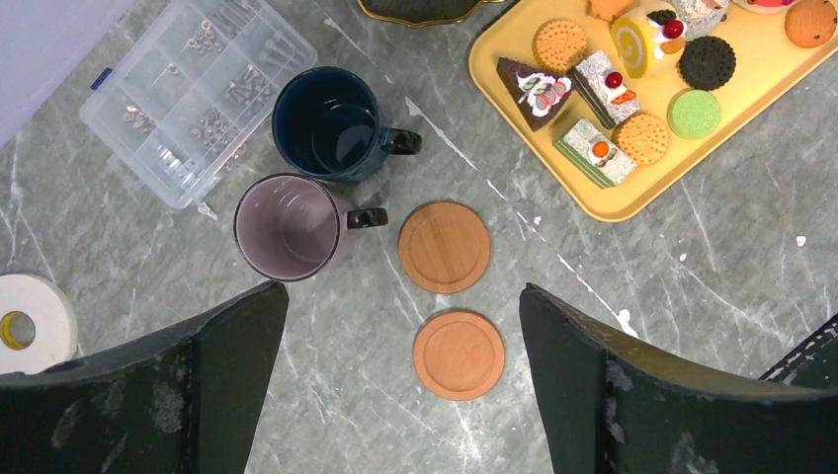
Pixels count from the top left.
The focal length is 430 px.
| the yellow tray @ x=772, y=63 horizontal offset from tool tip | 33 centimeters right |
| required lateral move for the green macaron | Right |
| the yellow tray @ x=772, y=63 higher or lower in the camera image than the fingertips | Higher |
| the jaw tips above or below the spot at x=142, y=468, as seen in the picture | Above |
